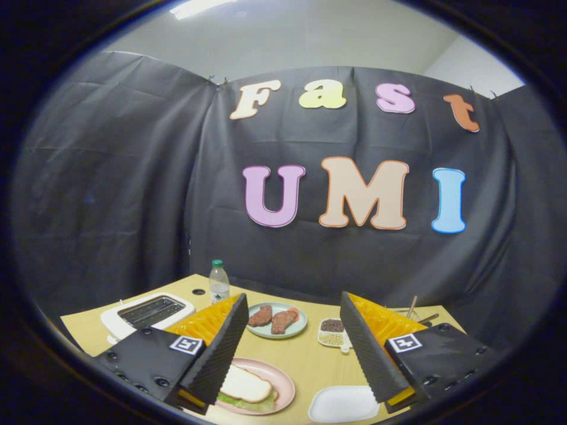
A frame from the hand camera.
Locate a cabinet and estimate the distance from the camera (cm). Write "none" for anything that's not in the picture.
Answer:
none
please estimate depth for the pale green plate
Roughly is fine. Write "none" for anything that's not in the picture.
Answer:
49cm
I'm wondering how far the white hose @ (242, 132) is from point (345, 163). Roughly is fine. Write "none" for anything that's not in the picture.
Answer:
none
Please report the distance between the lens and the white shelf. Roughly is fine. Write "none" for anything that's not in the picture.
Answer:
none
